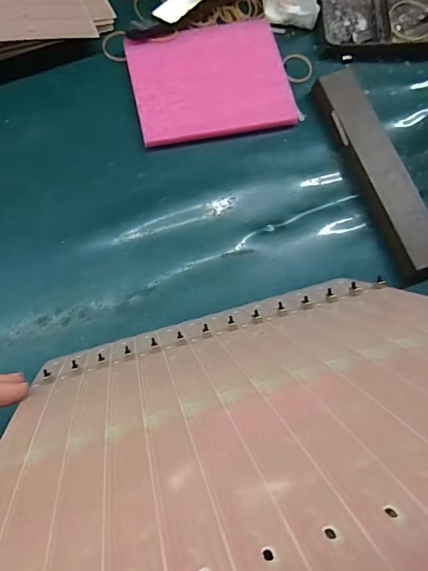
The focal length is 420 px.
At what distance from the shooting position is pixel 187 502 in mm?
126

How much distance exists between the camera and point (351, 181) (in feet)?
1.24

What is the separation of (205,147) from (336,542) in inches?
13.02

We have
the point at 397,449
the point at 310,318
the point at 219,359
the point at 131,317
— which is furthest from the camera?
the point at 131,317

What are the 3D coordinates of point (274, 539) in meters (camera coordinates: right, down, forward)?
(0.016, 0.067, 0.108)

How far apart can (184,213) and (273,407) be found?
0.729ft

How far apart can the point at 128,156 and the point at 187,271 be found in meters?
0.12

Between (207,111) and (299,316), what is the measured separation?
21.1 centimetres

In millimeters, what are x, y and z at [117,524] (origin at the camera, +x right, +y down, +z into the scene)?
(-30, 73, 122)

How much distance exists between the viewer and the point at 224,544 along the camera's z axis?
0.11m

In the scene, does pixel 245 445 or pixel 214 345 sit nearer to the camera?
pixel 245 445

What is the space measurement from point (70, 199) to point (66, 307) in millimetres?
94

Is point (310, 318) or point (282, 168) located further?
point (282, 168)

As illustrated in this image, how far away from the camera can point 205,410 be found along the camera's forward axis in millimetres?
175

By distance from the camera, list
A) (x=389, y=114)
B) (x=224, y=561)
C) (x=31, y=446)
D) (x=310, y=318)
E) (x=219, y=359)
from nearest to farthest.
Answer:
(x=224, y=561)
(x=31, y=446)
(x=219, y=359)
(x=310, y=318)
(x=389, y=114)

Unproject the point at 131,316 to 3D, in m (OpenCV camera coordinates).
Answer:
(-0.065, 0.024, 0.326)

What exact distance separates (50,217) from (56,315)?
0.08 meters

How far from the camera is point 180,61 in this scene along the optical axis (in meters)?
0.39

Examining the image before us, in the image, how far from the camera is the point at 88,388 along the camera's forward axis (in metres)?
0.23

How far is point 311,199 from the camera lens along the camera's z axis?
1.226 feet

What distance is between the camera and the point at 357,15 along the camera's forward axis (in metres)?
0.42

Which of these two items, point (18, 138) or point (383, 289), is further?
point (18, 138)

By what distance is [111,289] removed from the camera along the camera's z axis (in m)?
0.33
